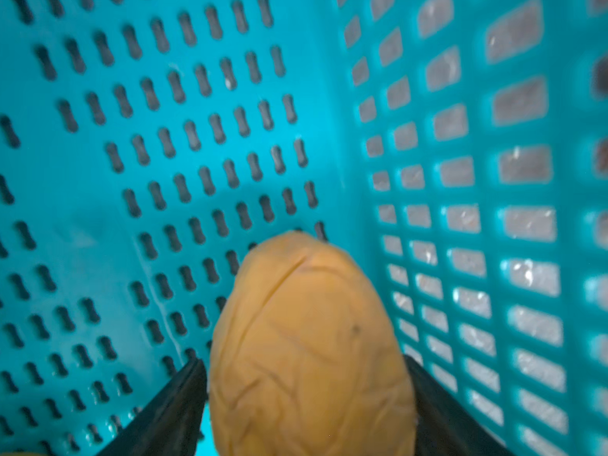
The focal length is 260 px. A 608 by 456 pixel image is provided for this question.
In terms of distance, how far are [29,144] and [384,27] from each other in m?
0.114

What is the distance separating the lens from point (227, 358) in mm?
66

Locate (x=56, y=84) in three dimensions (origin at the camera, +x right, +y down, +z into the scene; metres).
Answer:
(-0.080, -0.043, 0.082)

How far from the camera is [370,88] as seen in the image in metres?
0.081

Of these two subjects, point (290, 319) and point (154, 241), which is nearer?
point (290, 319)

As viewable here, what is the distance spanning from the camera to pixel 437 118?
6.3 cm

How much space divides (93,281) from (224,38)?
93 mm

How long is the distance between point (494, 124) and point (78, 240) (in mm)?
125

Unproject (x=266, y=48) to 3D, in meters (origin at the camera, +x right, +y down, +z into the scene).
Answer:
(-0.013, -0.059, 0.091)

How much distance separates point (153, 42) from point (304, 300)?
91mm

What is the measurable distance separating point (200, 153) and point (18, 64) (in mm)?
58

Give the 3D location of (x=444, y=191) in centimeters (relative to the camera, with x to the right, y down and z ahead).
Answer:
(3.6, -0.9, 6.7)

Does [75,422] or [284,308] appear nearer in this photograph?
[284,308]

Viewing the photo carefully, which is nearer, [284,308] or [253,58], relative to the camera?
[284,308]

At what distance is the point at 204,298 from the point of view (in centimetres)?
10.1

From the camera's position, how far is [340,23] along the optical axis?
0.084 metres

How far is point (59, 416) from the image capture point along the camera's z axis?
0.100 metres

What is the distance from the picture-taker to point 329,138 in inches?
3.87

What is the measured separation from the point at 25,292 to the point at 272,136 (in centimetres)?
10.4

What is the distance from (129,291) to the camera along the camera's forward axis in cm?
9.6

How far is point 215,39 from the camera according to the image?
8.9 cm
